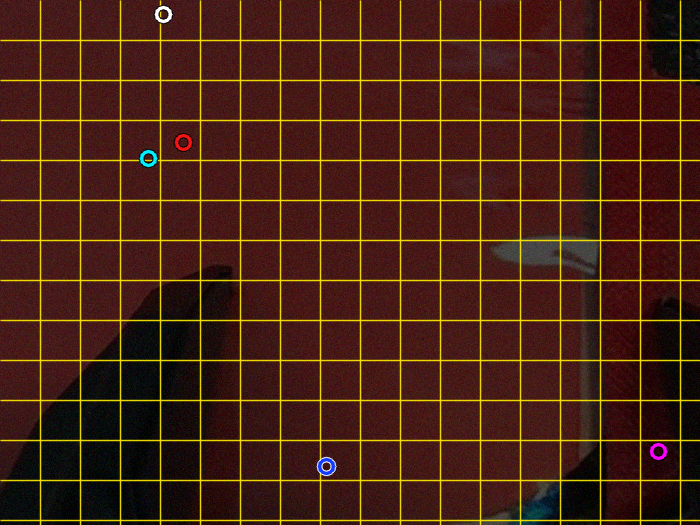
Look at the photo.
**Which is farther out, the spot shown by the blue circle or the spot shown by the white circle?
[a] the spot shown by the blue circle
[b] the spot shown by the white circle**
b

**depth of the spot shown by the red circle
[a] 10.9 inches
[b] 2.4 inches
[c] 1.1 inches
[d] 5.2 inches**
d

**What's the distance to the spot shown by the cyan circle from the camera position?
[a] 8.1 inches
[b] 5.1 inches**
b

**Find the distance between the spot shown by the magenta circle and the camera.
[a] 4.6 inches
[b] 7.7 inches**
a

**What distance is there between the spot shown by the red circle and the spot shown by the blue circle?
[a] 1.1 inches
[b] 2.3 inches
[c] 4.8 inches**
b

